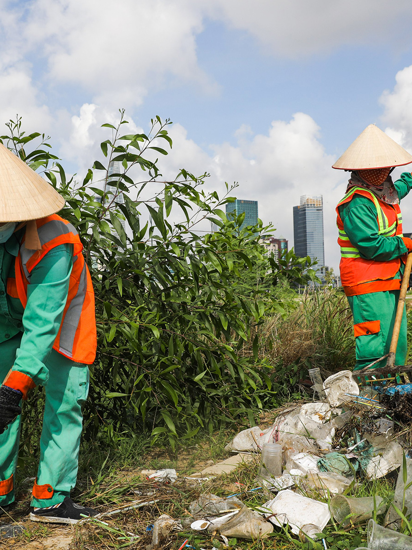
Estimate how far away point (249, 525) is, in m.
2.26
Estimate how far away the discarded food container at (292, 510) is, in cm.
234.4
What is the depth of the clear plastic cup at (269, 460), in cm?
292.4
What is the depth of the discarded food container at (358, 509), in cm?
232.0
